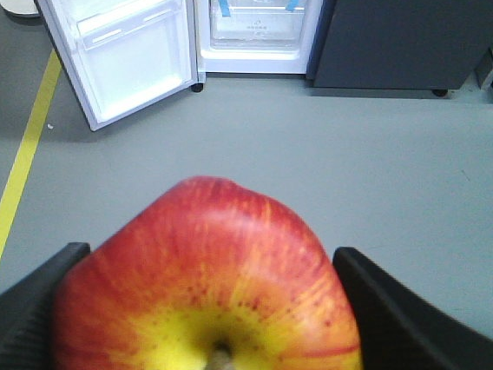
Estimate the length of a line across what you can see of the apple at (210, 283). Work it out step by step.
True size: about 6.2 cm
Edge pixels: (62, 283), (339, 283)
Apparent size = 339 - 62 = 277 px
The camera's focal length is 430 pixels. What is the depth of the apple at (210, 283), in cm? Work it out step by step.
Distance = focal length * true size / apparent size = 430 * 6.2 / 277 = 9.6 cm
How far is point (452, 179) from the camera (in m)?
1.25
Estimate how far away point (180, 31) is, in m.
1.20
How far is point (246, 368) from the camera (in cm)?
8.9
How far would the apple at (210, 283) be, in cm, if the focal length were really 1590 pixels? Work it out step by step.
Distance = focal length * true size / apparent size = 1590 * 6.2 / 277 = 35.6 cm
